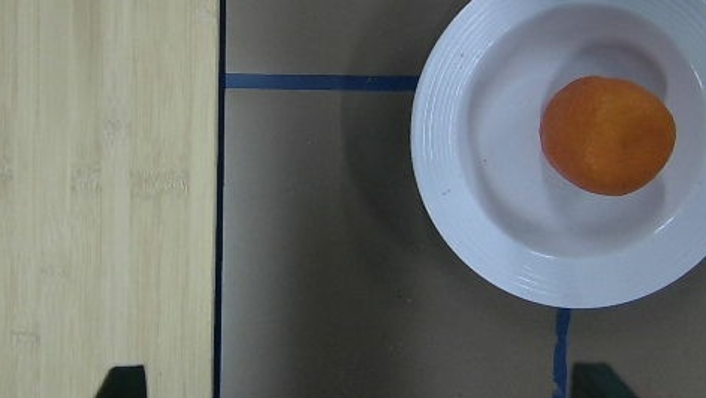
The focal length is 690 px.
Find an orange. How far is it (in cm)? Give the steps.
Location: (609, 132)
Edges: (580, 185), (632, 82)
Apparent size = sqrt((632 - 580)^2 + (185 - 82)^2) = 115 px
Actual size: about 6.7 cm
Distance = focal length * actual size / apparent size = 690 * 6.7 / 115 = 40.2 cm
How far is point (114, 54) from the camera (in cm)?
44.2
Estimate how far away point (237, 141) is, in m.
0.464
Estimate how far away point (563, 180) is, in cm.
46.4
